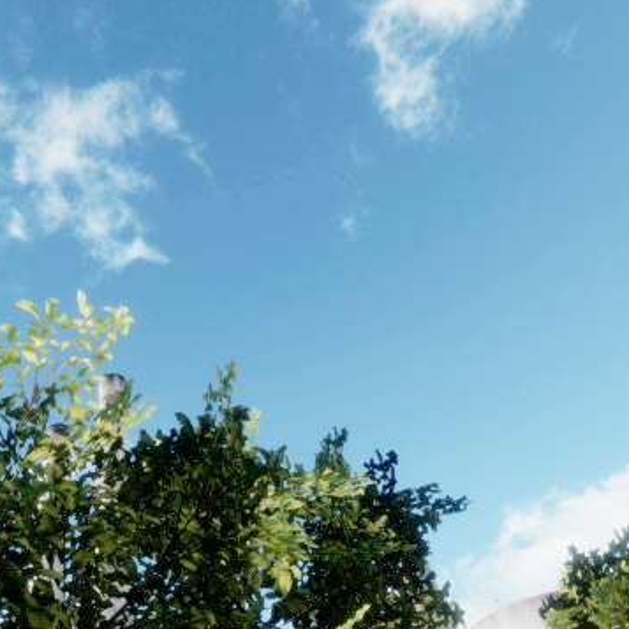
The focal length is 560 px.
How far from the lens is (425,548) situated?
1068 centimetres

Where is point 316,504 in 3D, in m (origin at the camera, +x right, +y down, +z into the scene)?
(0.00, 3.48, 9.61)

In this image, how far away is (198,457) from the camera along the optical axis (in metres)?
4.82

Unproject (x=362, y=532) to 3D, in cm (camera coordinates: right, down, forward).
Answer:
(83, 409, 990)

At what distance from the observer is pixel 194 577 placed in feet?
12.6

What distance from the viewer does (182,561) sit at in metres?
5.44

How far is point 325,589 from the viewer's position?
8.88 metres

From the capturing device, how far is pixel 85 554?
4330mm

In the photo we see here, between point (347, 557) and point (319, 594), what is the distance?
785 mm

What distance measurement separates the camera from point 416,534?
977 centimetres

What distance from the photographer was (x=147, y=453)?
502 cm

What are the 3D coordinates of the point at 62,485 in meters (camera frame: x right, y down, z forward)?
(-1.75, 1.22, 3.55)

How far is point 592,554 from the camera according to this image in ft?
63.2

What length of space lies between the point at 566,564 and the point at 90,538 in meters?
11.4
